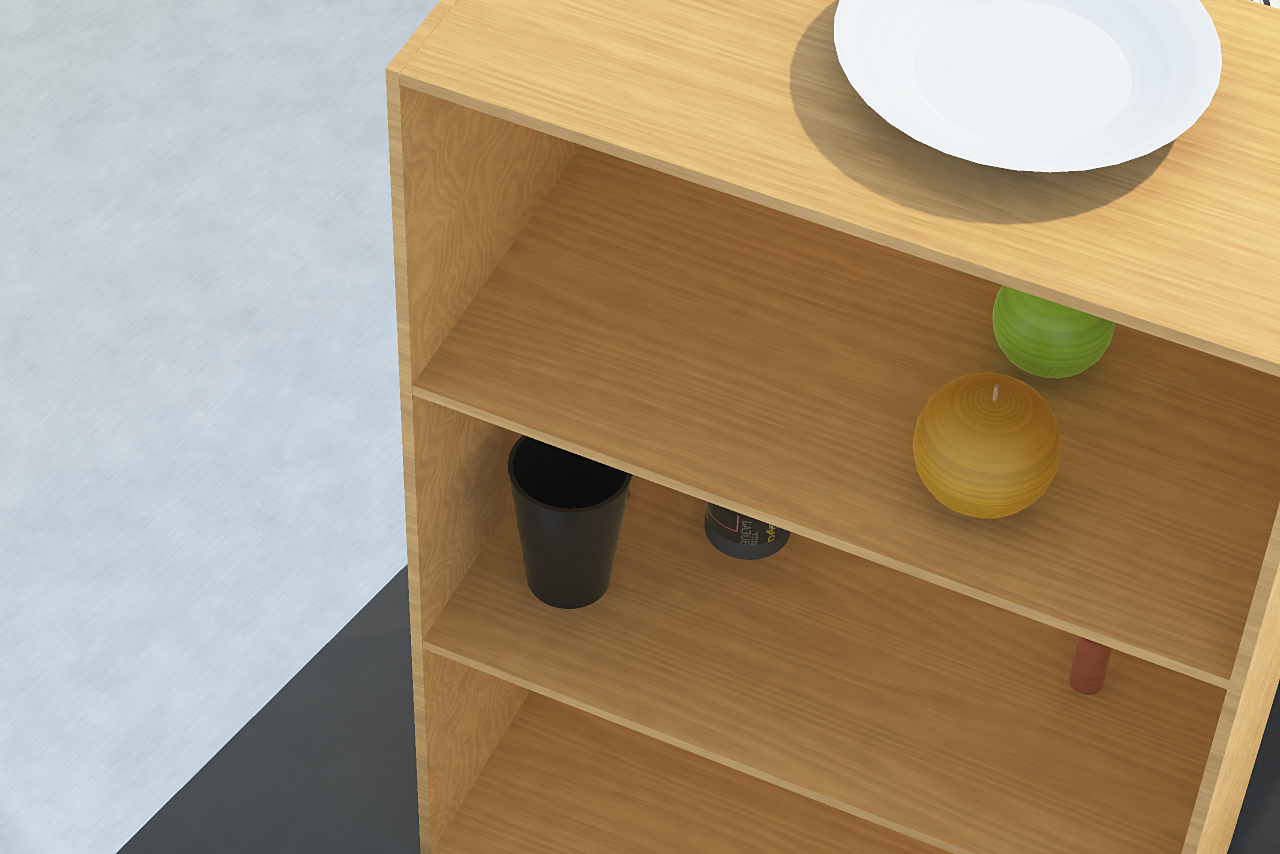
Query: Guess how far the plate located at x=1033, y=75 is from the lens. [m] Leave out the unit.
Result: 1.54
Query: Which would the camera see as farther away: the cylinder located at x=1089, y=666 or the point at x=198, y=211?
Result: point at x=198, y=211
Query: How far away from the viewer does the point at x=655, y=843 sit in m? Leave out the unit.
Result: 2.06
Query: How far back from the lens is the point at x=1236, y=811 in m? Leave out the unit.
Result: 2.00
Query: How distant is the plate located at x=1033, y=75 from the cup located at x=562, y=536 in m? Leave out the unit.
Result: 0.45
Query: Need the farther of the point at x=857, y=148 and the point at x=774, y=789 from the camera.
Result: point at x=774, y=789
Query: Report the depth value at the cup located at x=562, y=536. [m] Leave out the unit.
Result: 1.83
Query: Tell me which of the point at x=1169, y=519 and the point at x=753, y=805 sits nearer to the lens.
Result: point at x=1169, y=519
